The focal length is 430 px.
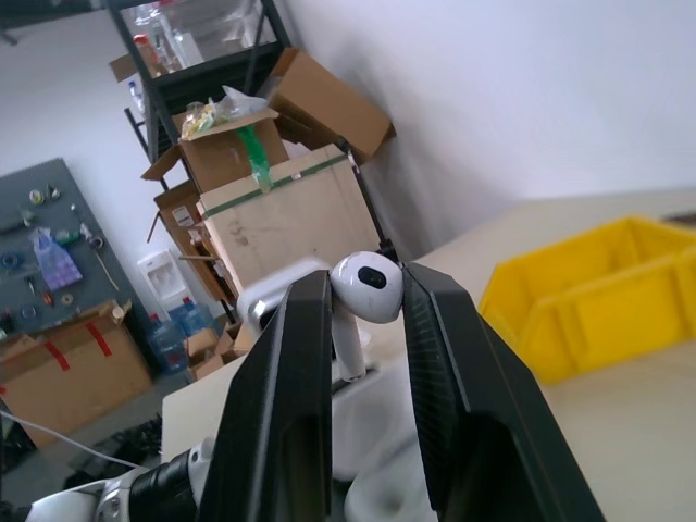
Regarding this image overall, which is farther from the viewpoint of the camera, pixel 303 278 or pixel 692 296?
pixel 692 296

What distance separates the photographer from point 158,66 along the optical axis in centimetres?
136.6

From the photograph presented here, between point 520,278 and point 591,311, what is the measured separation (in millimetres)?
110

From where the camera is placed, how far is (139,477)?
0.297 m

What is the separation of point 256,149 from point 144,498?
852mm

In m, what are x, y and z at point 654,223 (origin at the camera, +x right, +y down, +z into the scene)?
(0.285, -0.036, 0.388)

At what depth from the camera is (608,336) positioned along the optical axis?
349mm

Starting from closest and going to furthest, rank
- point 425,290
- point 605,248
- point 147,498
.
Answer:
1. point 425,290
2. point 147,498
3. point 605,248

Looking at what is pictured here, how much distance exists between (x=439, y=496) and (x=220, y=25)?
1.562 metres

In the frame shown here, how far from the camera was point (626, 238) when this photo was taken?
43.4 cm

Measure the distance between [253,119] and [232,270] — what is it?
14.21 inches

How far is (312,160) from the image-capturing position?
1079 millimetres

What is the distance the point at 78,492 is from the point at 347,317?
314 mm

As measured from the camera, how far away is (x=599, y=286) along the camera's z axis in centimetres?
33.5

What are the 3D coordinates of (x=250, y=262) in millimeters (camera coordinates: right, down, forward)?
(-222, 0, 1052)

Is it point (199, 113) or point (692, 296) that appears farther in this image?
point (199, 113)

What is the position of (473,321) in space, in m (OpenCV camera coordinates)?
(0.022, 0.010, 0.072)

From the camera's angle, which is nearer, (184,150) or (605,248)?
(605,248)

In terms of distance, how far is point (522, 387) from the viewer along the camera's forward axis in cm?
6.3

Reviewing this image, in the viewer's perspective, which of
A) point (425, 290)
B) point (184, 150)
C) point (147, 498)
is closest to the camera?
point (425, 290)

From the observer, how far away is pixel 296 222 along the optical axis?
108.0 centimetres

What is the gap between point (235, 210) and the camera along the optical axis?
1.022m

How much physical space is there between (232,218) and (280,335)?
0.989 m
